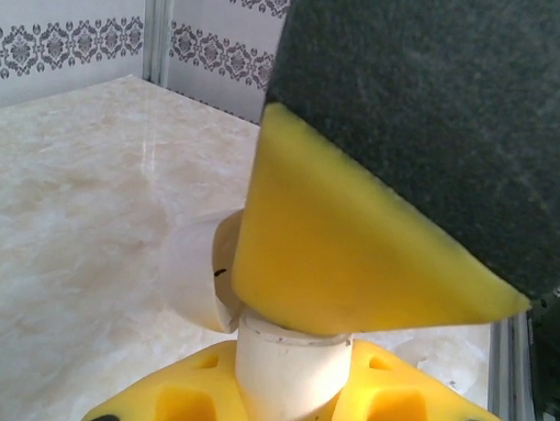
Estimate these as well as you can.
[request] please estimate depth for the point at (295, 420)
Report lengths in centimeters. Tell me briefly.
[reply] About 7.0 cm.
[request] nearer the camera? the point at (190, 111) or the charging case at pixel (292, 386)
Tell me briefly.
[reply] It looks like the charging case at pixel (292, 386) is nearer.
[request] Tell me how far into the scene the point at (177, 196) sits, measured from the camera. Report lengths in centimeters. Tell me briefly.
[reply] It's about 53.4 cm away.
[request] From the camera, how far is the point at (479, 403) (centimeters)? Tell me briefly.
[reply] Its depth is about 36.8 cm.
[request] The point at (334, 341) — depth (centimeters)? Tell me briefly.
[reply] I'd say 6.8 cm.
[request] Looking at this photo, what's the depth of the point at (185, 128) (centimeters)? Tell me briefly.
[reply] Around 69.8 cm.
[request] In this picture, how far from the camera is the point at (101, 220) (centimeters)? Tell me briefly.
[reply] Roughly 46.5 cm from the viewpoint.
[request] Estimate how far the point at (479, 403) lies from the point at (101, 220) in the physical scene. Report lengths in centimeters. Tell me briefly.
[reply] roughly 40.9 cm
